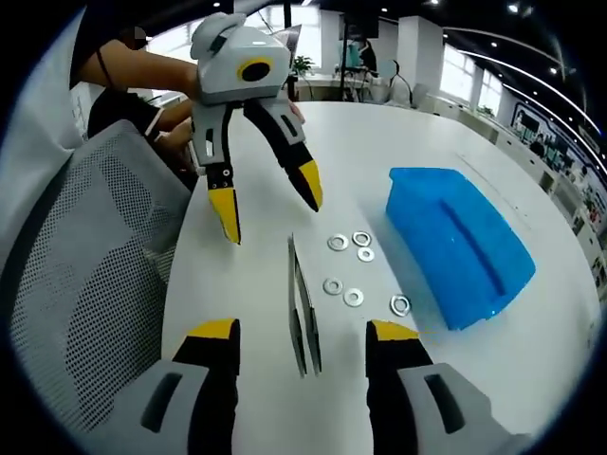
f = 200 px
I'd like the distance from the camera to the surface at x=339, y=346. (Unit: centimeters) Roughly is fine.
Approximately 12 cm.

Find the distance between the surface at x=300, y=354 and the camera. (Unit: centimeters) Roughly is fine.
Maybe 12 cm.

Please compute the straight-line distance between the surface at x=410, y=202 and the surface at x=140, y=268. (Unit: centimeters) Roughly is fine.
30 cm or so.

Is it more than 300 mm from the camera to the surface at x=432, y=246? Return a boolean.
False

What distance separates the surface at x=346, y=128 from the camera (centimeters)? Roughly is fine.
42 cm or so.

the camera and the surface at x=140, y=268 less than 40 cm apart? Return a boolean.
True

